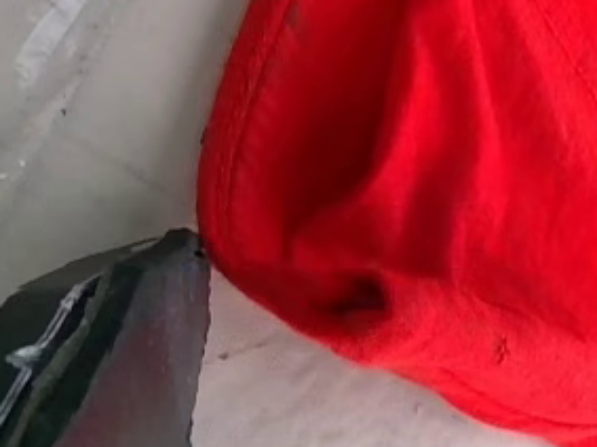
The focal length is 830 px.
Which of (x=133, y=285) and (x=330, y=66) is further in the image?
(x=330, y=66)

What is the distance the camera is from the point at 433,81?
4.70 inches

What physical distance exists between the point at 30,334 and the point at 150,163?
3.7cm

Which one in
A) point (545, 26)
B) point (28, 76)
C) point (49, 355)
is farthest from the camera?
point (545, 26)

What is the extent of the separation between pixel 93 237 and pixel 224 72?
2.6cm

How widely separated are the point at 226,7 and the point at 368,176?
0.098 feet

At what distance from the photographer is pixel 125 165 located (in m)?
0.10

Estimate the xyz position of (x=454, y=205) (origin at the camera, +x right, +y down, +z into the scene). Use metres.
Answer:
(0.024, -0.003, 0.128)

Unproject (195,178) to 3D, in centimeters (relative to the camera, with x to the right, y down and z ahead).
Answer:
(-1.3, -0.6, 11.0)

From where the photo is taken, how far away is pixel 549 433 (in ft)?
0.54

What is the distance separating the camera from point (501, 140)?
0.14 metres

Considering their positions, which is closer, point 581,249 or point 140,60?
point 140,60

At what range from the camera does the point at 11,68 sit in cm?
9.5

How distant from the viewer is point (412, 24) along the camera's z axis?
116 millimetres

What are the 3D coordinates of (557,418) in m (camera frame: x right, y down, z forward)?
(0.050, 0.038, 0.157)

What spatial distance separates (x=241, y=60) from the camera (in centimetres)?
10.9

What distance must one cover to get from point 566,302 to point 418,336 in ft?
0.19

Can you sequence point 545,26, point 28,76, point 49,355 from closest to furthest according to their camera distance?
1. point 49,355
2. point 28,76
3. point 545,26

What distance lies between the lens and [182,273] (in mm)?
92

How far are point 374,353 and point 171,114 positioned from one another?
0.133ft

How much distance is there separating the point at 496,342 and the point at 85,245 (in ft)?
0.21

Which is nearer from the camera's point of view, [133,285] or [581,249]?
[133,285]

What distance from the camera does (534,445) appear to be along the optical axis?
177mm
